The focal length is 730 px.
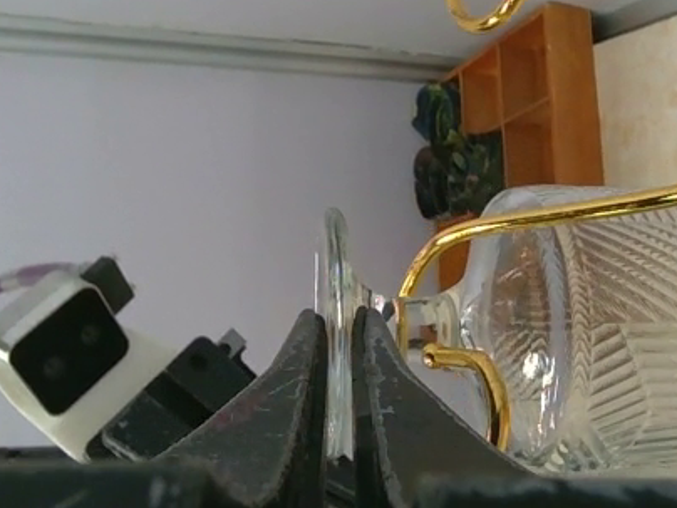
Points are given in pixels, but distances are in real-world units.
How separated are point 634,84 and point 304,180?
0.382 metres

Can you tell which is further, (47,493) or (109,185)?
(109,185)

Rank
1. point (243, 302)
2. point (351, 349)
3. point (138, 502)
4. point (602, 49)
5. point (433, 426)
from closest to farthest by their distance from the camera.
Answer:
point (138, 502) < point (433, 426) < point (351, 349) < point (602, 49) < point (243, 302)

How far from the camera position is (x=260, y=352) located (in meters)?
0.836

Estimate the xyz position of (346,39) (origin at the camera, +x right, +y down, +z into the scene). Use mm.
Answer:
(9, -240, 799)

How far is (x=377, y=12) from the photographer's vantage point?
702mm

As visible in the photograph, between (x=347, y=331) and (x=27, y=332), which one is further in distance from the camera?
(x=27, y=332)

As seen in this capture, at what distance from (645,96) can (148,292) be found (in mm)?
536

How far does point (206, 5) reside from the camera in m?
0.693

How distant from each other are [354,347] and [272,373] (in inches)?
0.69

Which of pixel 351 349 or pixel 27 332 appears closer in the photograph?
pixel 351 349

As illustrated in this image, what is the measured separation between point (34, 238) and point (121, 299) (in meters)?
0.509

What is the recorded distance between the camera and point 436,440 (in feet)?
0.268

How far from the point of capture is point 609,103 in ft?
2.093

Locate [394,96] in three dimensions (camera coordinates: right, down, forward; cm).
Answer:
(6.9, -19.2, 87.3)

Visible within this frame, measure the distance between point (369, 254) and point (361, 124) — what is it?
15.5 cm

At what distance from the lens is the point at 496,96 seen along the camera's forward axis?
746 mm

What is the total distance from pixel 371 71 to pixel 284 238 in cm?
22.3

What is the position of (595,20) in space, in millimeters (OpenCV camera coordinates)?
(244, -220, 666)

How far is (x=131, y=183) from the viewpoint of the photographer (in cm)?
78.8

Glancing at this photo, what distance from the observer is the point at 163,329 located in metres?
0.804

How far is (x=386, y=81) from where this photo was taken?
869mm

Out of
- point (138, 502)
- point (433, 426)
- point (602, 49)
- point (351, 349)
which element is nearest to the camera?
point (138, 502)
